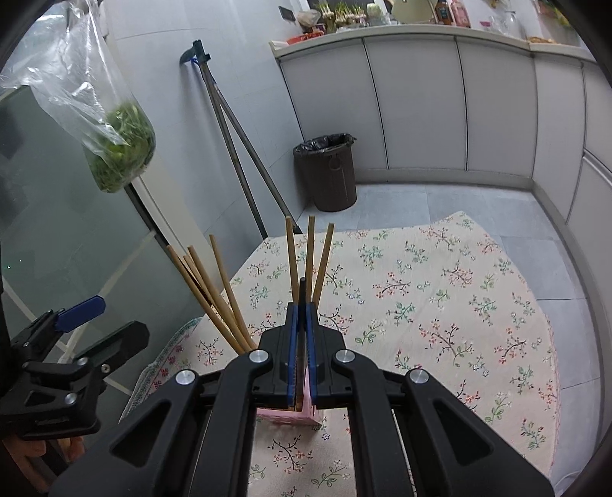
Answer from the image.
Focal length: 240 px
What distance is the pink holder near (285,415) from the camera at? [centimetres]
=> approx. 17.2 centimetres
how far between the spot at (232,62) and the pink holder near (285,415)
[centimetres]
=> approx. 93.6 centimetres
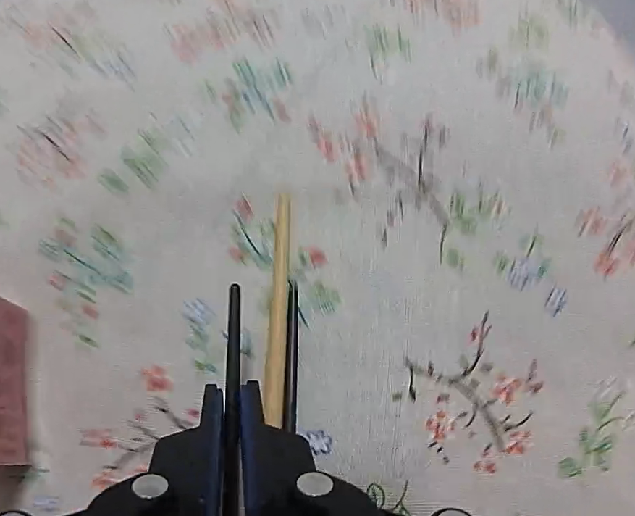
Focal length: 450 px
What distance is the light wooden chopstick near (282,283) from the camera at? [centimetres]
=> approx. 16.4 centimetres
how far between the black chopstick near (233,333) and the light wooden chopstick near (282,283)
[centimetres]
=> approx. 2.8 centimetres
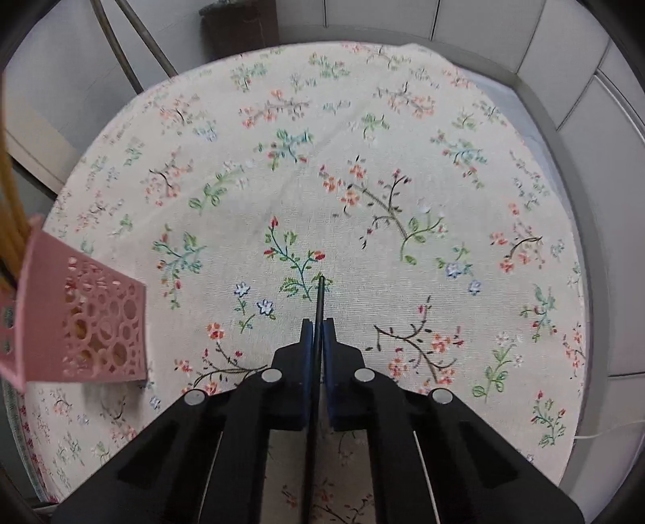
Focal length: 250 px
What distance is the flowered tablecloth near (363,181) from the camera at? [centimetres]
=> approx. 15.0 centimetres
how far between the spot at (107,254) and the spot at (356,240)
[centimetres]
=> approx. 20.1 centimetres
